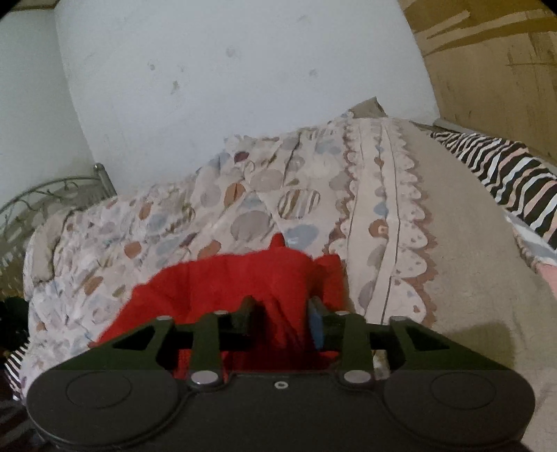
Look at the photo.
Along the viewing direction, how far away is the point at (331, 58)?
1094 mm
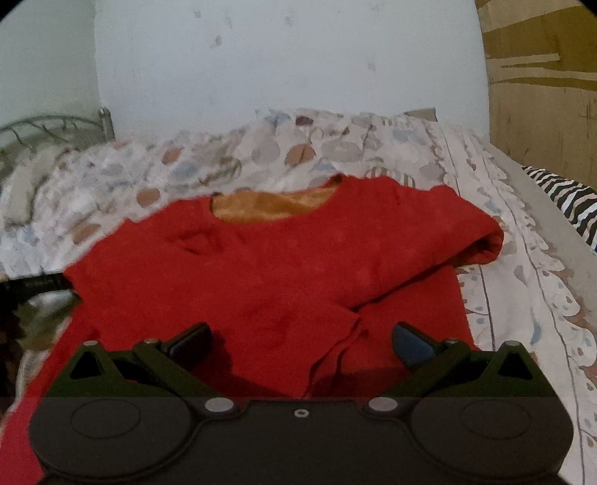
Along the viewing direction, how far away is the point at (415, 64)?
1033 mm
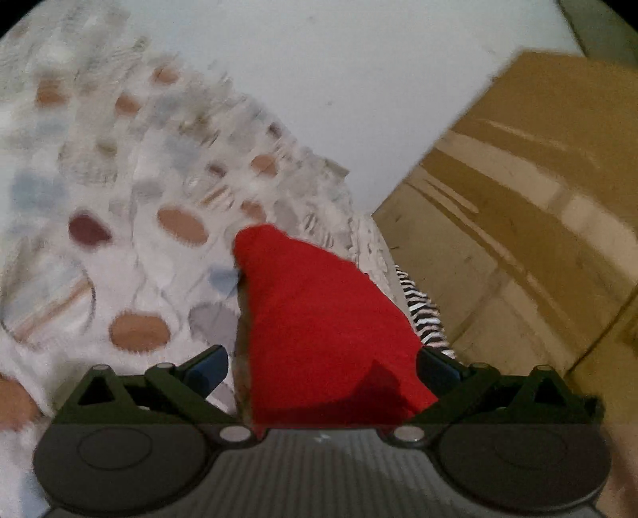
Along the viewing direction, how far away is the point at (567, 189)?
764 mm
